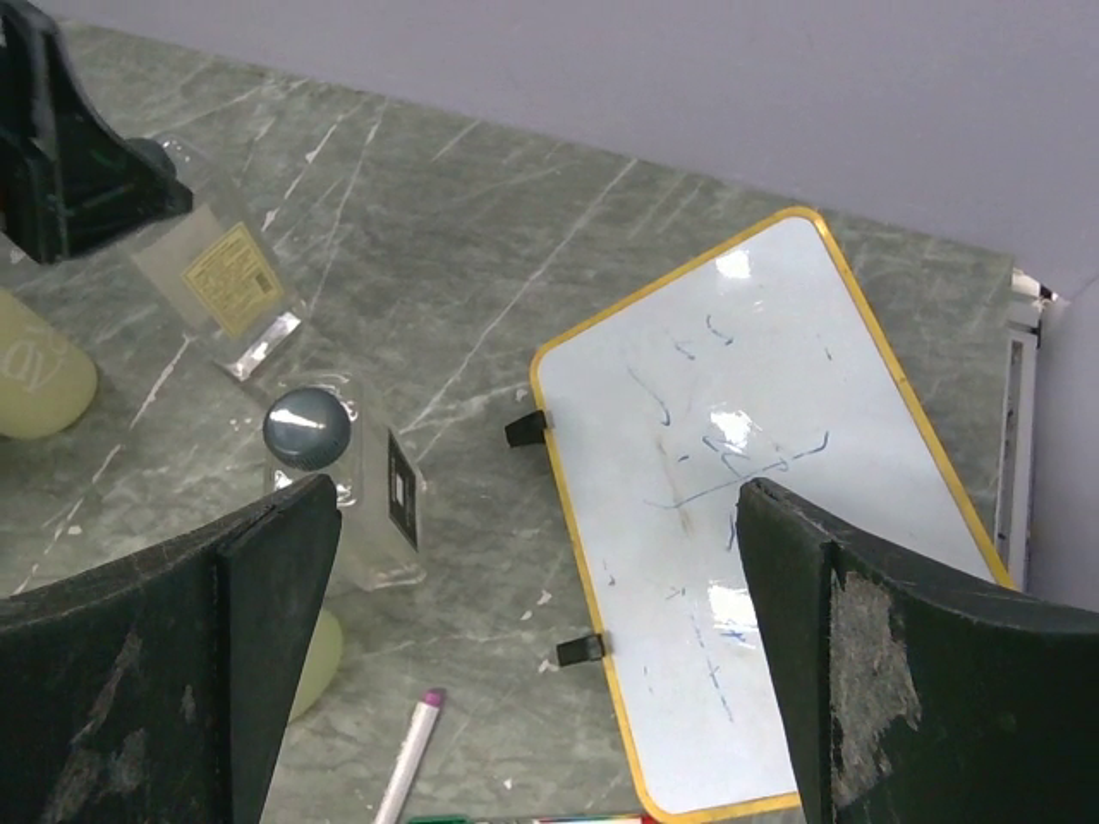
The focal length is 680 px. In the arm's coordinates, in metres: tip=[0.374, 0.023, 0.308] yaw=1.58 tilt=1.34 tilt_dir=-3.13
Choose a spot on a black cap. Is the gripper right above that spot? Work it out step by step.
Black cap: at (306, 424)
Going straight down, the gripper lands at: (559, 643)
Offset right in the image ≈ -0.107 m
Offset up in the image ≈ 0.070 m
Image right, in the arm's axes = (cos(yaw), sin(yaw)) = (cos(1.58), sin(1.58)) = (-0.009, 1.000)
Image up, in the arm's axes = (-sin(yaw), cos(yaw)) = (-1.000, -0.009)
Move = offset right × image right + offset up × image up = -0.107 × (-0.009, 1.000) + 0.070 × (-1.000, -0.009) = (-0.069, -0.108) m
Target = tip + move = (0.374, 0.023) + (-0.069, -0.108) = (0.305, -0.085) m
Distance to move = √((-0.069)² + (-0.108)²) = 0.128 m
Lined up (within 0.02 m)? 0.128 ≥ 0.02, so no
